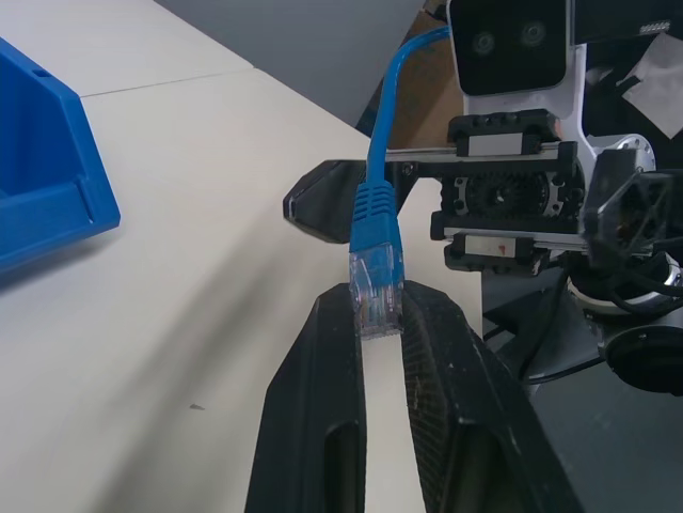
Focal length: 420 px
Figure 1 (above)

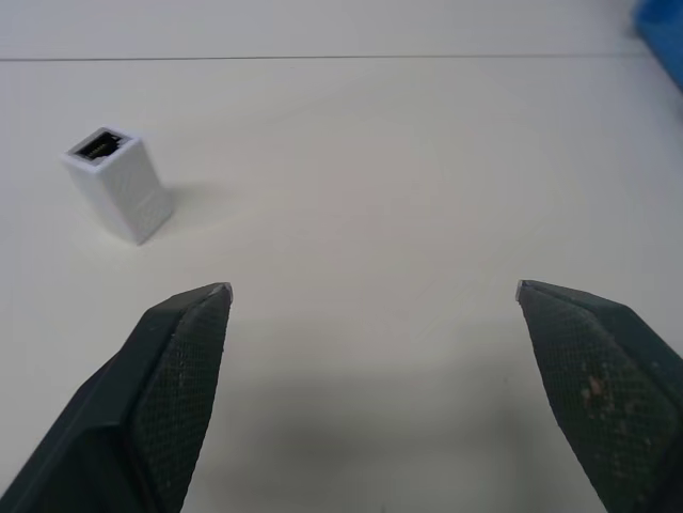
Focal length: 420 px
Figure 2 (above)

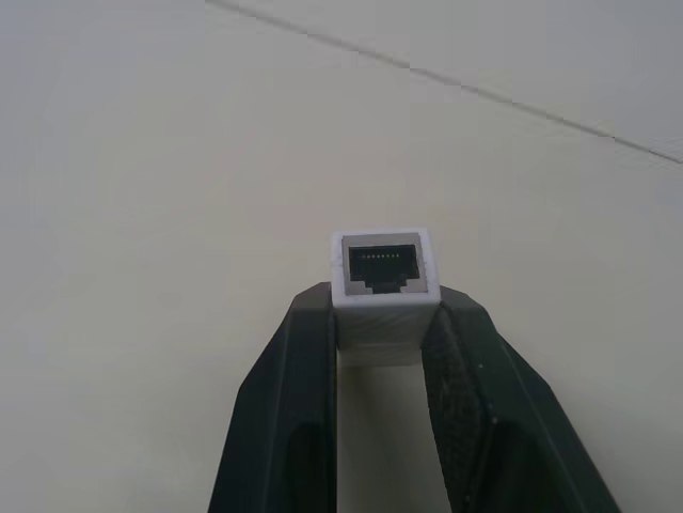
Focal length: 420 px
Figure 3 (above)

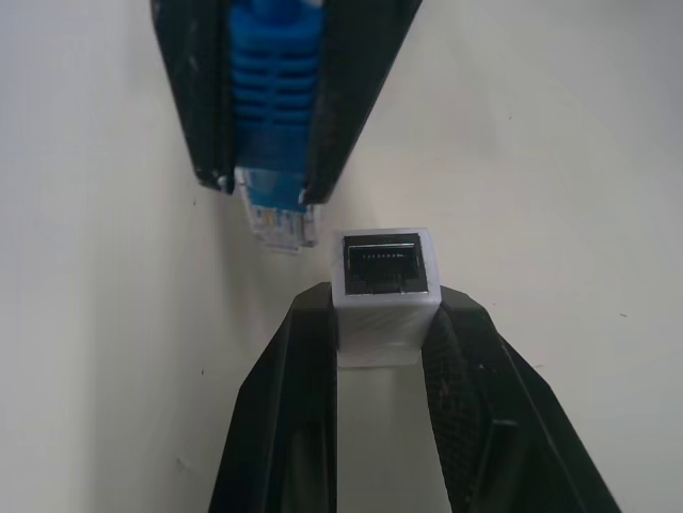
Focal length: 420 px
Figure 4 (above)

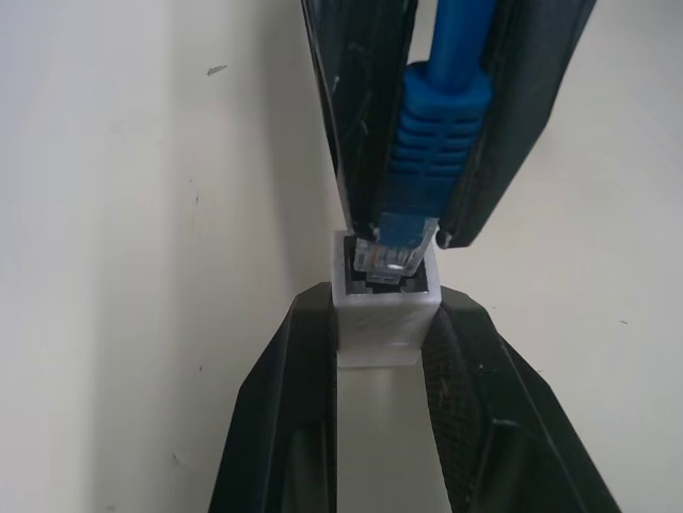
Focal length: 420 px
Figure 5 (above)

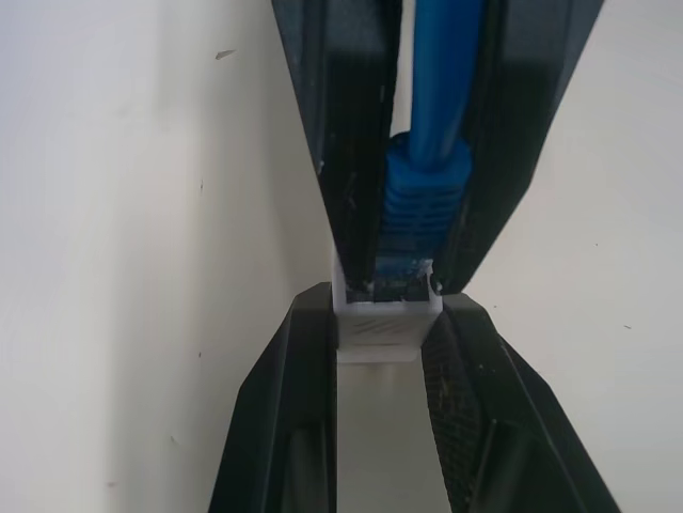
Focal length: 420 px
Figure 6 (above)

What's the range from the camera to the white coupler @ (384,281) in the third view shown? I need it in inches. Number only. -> 3.2
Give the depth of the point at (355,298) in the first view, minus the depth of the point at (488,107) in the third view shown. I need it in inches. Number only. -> -2.7
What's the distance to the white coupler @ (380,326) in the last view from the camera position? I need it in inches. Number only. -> 3.3
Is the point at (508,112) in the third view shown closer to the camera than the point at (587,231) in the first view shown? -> no
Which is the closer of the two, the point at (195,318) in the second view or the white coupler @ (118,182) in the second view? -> point at (195,318) in the second view
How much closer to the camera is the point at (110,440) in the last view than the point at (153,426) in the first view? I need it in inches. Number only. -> 2.9
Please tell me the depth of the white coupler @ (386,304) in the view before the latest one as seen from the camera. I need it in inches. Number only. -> 3.1
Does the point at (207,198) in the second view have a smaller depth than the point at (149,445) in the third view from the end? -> no
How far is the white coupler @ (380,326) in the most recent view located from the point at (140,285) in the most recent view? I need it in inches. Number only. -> 2.9
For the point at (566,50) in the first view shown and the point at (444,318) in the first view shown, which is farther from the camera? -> point at (566,50) in the first view shown
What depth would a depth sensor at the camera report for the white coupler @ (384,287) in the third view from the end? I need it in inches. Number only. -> 3.2
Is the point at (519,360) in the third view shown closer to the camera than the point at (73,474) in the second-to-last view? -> yes
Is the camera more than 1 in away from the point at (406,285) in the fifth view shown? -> yes
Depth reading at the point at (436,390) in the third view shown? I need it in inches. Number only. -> 3.1
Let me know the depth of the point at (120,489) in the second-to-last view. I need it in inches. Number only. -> 3.8
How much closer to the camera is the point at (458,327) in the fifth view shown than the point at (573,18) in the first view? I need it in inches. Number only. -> 2.9
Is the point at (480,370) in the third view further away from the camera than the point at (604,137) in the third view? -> no
